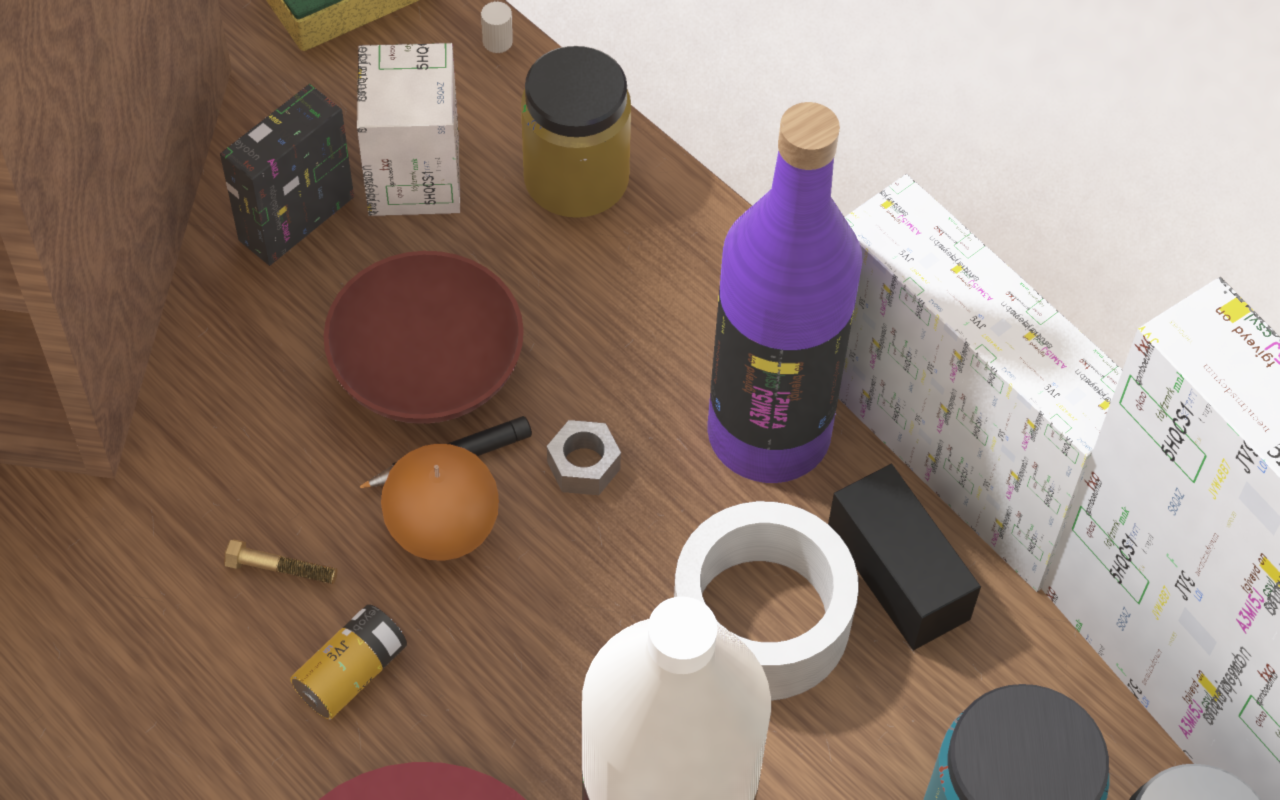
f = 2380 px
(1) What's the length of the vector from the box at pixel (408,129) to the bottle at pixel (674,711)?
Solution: The distance is about 0.52 meters.
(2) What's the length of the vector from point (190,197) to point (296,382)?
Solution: The distance is about 0.15 meters.
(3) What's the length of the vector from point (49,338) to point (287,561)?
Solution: The distance is about 0.20 meters.
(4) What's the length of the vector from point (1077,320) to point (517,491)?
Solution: The distance is about 1.00 meters.
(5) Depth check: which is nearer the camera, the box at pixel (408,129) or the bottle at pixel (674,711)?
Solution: The bottle, I think.
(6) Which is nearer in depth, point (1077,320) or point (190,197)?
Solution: Point (190,197), by the look of it.
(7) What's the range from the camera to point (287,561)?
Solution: About 1.39 meters.
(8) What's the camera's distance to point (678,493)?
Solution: About 1.43 meters from the camera.
